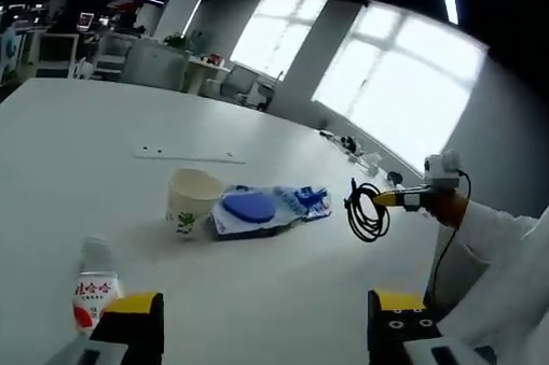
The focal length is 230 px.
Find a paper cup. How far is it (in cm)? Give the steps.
Location: (186, 215)
Edge pixels: (168, 189), (209, 214)
Size in pixels = sqrt((209 - 168)^2 + (214 - 189)^2) = 48 px
Real size ≈ 6.1 cm
Distance = focal length * real size / size in pixels = 230 * 6.1 / 48 = 29.2 cm
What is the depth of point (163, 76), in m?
1.292
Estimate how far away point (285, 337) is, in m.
0.240
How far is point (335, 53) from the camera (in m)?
2.447
